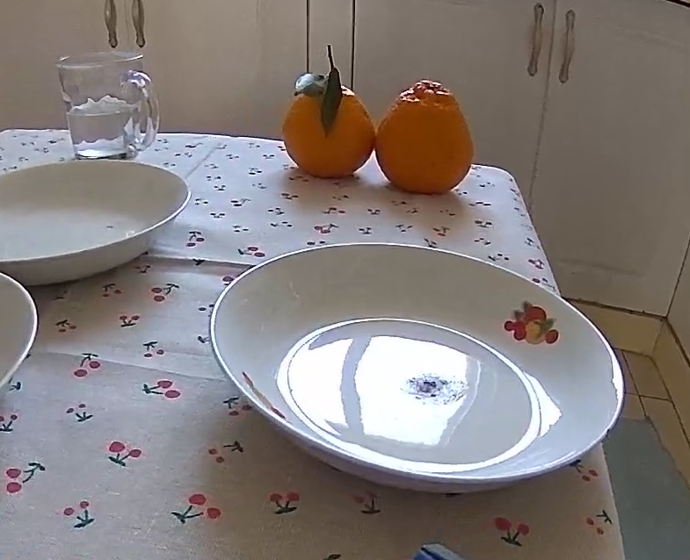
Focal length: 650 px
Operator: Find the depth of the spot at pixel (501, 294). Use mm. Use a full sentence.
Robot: The spot at pixel (501, 294) sits 339 millimetres from the camera.
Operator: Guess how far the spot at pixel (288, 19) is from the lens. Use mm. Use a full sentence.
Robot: The range from the camera to the spot at pixel (288, 19) is 1216 millimetres.
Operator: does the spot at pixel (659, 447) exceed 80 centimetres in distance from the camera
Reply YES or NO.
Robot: YES
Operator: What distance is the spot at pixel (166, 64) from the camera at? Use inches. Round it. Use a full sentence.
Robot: The camera is separated from the spot at pixel (166, 64) by 50 inches.
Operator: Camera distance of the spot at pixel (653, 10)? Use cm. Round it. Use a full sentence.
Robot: From the lens, the spot at pixel (653, 10) is about 110 centimetres away.
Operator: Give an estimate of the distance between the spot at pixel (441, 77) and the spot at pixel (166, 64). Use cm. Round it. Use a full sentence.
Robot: The spot at pixel (441, 77) and the spot at pixel (166, 64) sit about 55 centimetres from each other.
